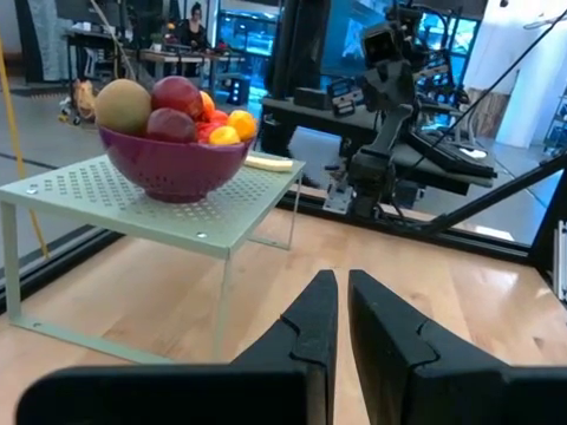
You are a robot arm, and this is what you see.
Give me the depth of the dark red bowl near (175, 165). Answer in centimeters. 33.7
Give the depth of the olive-brown kiwi near (122, 105) relative to the camera. Answer in centimeters. 34.1
Give me the range from the camera to the point at (287, 332). Answer in centimeters. 6.9
Based on this photo, what's the distance between the olive-brown kiwi near (122, 105) and the dark red bowl near (175, 165), in centimeters? 7.1
